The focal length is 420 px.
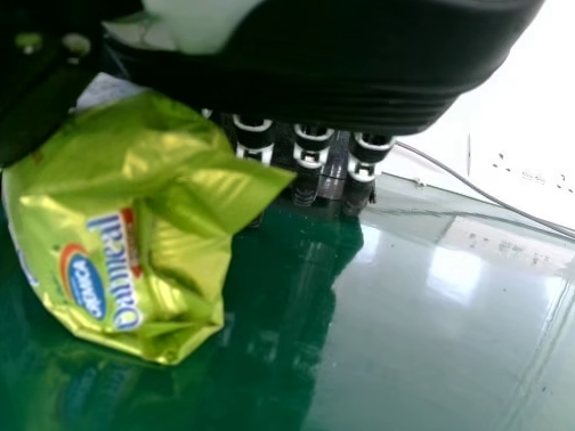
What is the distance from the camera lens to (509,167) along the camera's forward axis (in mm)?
569

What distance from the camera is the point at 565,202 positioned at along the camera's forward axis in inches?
22.20

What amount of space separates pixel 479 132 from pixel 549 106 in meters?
0.114

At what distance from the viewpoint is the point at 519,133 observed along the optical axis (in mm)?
554

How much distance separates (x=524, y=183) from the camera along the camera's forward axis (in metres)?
0.570

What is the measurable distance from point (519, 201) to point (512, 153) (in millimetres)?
72

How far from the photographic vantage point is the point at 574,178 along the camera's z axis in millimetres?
554

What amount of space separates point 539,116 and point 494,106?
2.77 inches

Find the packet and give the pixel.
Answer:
(124, 244)

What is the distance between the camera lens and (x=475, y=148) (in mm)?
569

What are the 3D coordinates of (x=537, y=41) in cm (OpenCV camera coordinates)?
(34.9, -24.6, 51.0)

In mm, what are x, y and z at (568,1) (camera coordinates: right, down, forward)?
(391, -302, 476)

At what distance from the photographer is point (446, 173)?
57.7 centimetres

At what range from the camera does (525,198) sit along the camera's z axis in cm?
57.4
